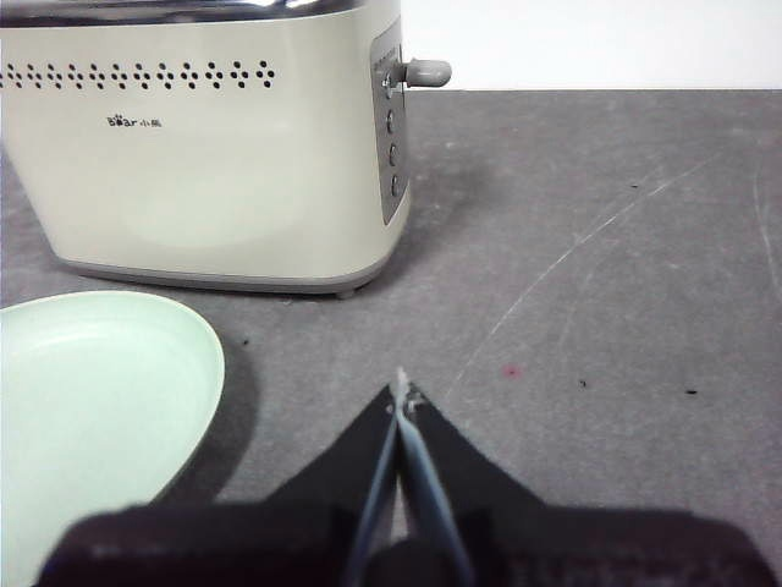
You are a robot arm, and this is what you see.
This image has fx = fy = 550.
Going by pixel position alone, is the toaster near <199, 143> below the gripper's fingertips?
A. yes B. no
B
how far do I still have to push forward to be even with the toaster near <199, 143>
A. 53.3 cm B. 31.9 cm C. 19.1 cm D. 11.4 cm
C
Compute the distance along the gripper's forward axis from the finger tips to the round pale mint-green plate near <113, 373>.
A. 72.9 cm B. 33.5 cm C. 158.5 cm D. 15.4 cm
D
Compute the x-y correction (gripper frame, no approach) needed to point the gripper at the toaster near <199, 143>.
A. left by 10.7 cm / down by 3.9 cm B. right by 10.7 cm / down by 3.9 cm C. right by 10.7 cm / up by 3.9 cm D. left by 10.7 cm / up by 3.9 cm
D
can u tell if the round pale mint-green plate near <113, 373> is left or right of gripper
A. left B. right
A
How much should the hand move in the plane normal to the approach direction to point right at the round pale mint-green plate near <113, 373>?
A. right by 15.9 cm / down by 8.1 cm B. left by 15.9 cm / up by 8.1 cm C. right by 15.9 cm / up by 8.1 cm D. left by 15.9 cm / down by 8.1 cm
D
